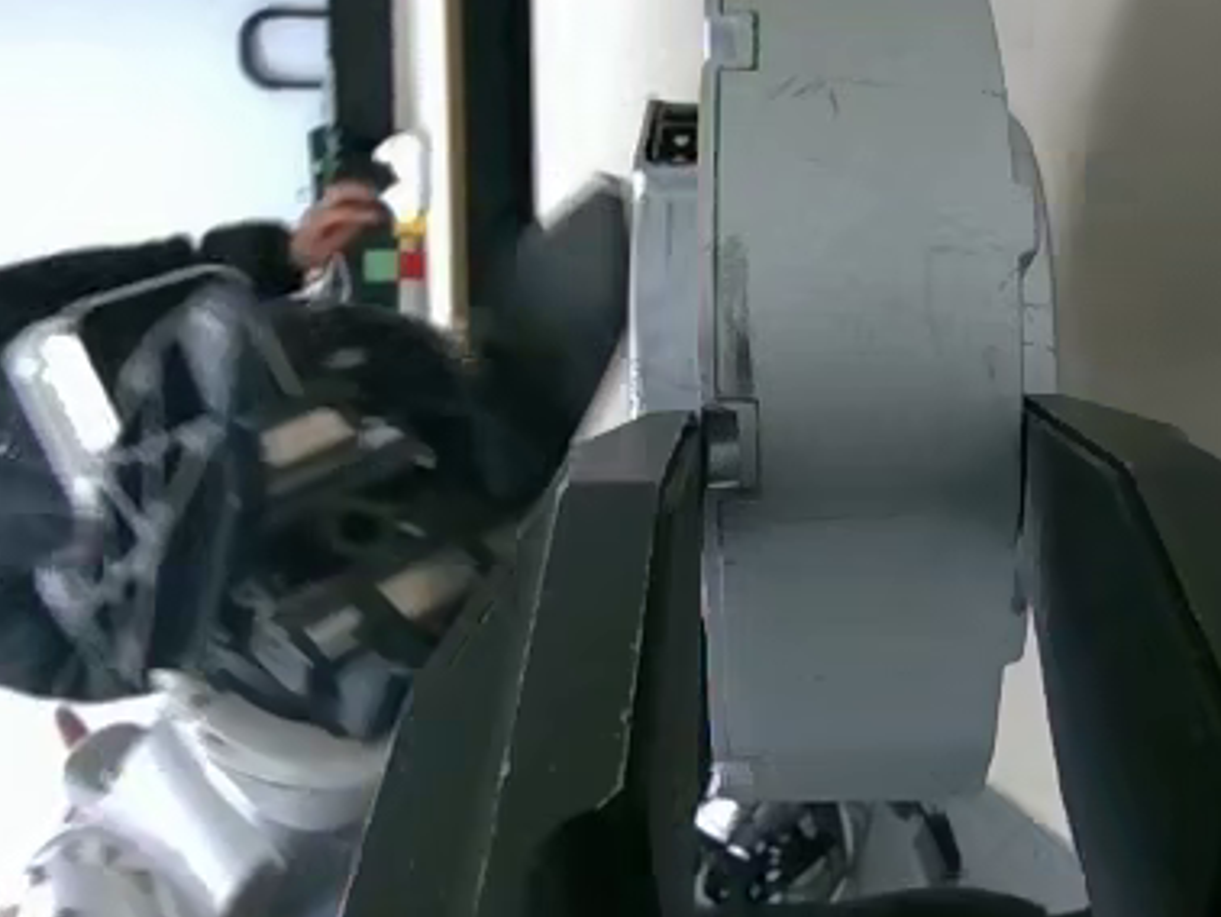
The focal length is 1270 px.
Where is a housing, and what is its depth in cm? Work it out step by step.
Location: (854, 340)
Edges: (709, 372), (1025, 372)
Size in the image = 1025 - 709 = 316 px
True size ≈ 2.4 cm
Distance from the camera = focal length × true size / size in the image = 1270 × 2.4 / 316 = 9.6 cm
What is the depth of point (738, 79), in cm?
10.7
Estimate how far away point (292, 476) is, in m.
0.199
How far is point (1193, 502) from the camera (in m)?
0.077
